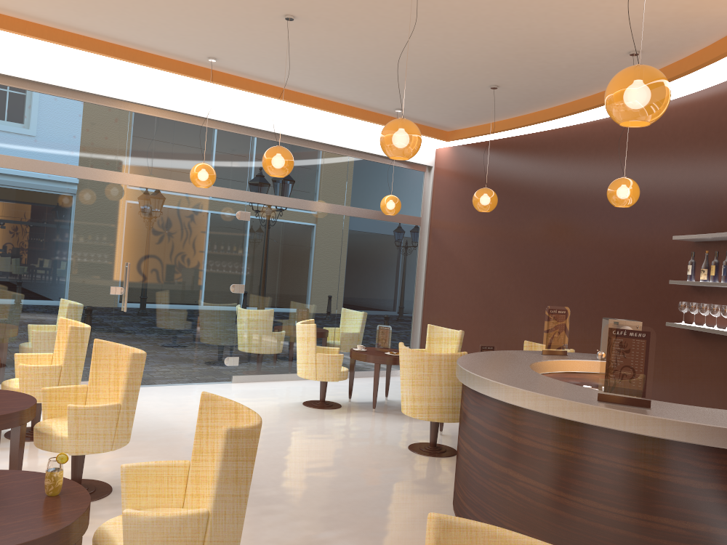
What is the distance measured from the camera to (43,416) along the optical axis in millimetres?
4573

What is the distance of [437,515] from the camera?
1.82 meters

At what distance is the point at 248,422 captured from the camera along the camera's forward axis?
2989 mm

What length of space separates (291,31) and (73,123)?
295 cm

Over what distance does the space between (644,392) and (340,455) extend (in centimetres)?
317

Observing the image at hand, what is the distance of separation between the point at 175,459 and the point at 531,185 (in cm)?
602

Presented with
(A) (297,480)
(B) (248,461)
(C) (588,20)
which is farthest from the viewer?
(C) (588,20)

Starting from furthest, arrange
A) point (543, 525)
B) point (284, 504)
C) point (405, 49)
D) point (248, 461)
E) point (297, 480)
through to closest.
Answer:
1. point (405, 49)
2. point (297, 480)
3. point (284, 504)
4. point (543, 525)
5. point (248, 461)

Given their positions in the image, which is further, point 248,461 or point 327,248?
point 327,248

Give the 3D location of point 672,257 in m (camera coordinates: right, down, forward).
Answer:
(3.27, -0.16, 6.81)

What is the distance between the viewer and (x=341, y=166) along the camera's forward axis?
31.9 feet

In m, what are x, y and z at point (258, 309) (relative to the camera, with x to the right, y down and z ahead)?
(-1.47, 0.52, 9.03)

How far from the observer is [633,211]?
7.43 m

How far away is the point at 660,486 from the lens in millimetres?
3123

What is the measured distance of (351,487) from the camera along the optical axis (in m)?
5.00

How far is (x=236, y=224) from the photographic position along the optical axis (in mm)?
8768

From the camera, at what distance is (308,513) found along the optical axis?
14.5ft

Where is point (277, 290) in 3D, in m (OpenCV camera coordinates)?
(-1.23, 0.25, 9.19)

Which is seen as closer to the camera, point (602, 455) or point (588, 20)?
point (602, 455)

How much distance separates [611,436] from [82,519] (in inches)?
96.5

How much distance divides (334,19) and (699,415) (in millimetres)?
4586

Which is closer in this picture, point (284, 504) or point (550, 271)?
point (284, 504)

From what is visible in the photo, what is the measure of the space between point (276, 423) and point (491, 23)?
449cm
